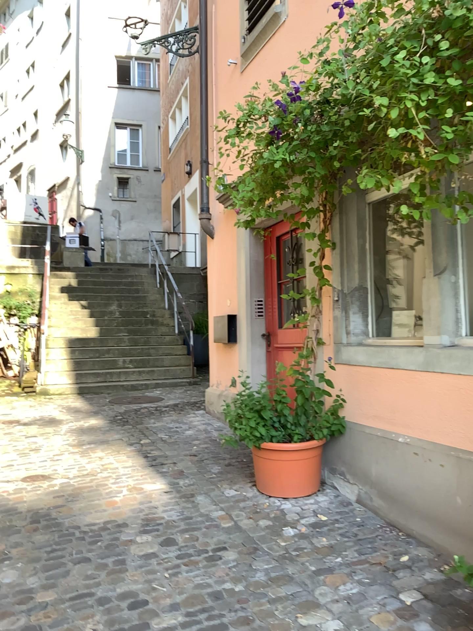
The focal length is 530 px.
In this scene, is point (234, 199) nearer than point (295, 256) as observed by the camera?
Yes

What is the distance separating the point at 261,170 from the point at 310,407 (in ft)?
5.17

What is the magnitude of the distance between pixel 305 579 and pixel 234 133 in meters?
2.58

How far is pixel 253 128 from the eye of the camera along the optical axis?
3332 mm

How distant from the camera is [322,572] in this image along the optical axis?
2439 millimetres

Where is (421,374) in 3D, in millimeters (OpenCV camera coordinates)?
(974, 323, 2785)

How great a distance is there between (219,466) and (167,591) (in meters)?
1.64

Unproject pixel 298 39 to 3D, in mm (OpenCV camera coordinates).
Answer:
(473, -2138, 4098)

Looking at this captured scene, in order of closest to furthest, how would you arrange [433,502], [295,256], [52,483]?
[433,502], [52,483], [295,256]

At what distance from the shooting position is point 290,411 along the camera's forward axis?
11.5ft

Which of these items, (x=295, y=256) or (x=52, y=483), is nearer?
(x=52, y=483)

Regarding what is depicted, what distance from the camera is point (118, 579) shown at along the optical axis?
7.87 ft

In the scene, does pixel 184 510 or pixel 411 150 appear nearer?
pixel 411 150

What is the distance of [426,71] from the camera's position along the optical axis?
2.04m

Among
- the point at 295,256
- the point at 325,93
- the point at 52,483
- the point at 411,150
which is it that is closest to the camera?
the point at 411,150

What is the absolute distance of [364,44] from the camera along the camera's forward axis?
2.25m

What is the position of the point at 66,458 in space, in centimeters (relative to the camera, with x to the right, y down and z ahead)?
(-131, 111, 404)

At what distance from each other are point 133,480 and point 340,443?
1433 millimetres

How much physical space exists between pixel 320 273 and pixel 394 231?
0.63 m

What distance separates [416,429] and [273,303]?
2.21 m

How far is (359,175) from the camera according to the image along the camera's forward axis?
2443 mm

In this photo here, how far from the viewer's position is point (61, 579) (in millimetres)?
2406

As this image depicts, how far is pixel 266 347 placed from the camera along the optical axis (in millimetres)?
4895
